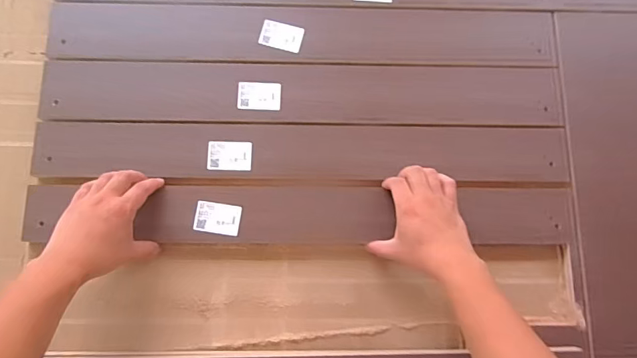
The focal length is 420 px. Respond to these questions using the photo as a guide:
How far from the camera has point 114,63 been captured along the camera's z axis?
59.6 centimetres

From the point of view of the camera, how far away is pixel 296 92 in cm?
61.5

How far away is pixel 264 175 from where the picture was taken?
622mm

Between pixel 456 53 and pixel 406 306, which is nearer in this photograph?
pixel 406 306

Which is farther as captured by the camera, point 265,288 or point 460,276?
point 265,288

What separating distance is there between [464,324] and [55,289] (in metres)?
0.44

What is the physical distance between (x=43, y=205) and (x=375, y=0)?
0.58 metres

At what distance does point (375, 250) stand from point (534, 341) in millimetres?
214

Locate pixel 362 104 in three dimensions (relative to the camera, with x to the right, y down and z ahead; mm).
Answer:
(65, -111, 627)

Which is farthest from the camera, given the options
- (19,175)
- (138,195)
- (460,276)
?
(19,175)

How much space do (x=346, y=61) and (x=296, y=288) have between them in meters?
0.34

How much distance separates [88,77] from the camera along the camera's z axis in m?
0.60

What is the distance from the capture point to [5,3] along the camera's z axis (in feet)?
2.10

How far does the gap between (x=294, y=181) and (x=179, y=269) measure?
0.20 metres

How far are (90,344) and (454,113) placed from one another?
604mm

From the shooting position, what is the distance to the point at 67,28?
24.62 inches

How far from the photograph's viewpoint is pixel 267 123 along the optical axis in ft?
2.01

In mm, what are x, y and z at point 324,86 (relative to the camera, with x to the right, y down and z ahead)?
(8, -136, 618)

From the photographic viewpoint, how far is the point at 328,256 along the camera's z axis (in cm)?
59.2

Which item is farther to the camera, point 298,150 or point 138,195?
point 298,150

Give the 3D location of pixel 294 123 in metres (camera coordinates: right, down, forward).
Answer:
(-0.035, -0.082, 0.620)

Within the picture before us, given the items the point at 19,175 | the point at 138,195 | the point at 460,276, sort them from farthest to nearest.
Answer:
the point at 19,175 > the point at 138,195 > the point at 460,276

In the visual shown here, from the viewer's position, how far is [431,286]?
58.2cm
